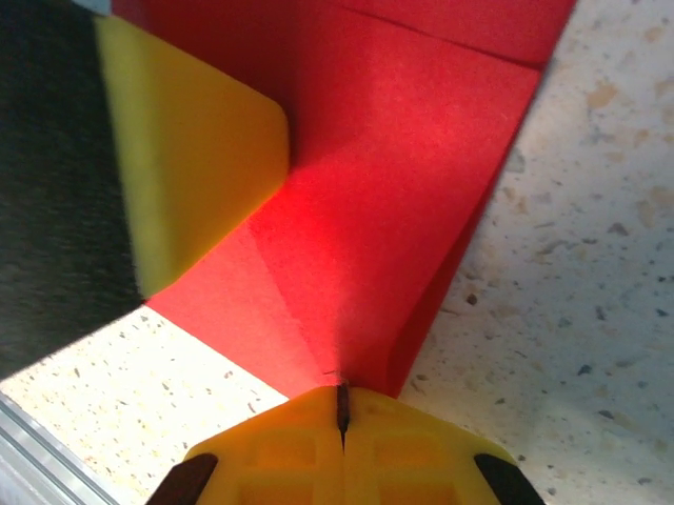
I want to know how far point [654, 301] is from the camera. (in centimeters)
around 6.2 centimeters
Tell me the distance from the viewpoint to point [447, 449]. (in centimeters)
around 6.4 centimeters
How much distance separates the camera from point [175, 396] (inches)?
around 5.5 inches
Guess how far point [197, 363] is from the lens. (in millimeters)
around 126 millimeters
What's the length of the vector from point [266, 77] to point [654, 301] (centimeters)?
around 7.8 centimeters
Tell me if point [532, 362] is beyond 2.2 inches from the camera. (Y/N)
Y
